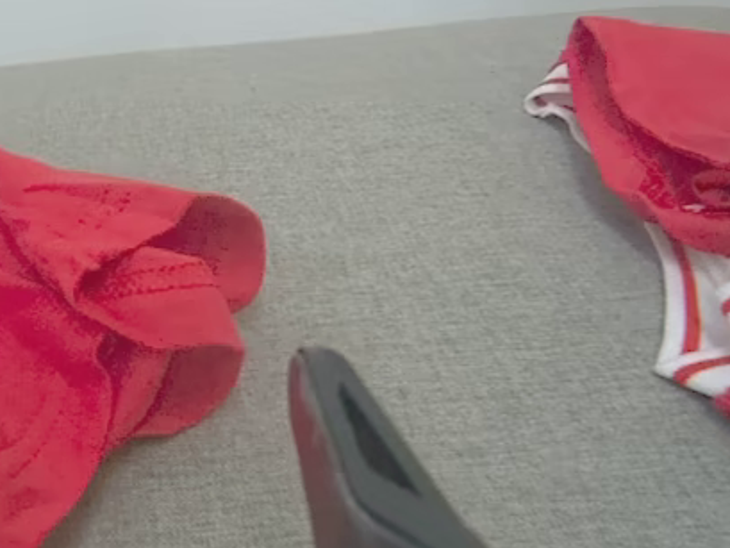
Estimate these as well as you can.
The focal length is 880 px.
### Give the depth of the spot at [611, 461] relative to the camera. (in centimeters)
About 20.7cm from the camera.

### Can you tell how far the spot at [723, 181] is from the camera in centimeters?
Approximately 26.1cm.

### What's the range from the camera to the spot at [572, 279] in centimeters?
Roughly 26.0cm from the viewpoint.

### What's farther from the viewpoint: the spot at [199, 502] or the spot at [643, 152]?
It's the spot at [643, 152].

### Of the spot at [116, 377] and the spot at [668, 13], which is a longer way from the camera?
I'd go with the spot at [668, 13].

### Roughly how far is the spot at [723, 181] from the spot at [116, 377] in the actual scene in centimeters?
Straight line: 16.9cm.

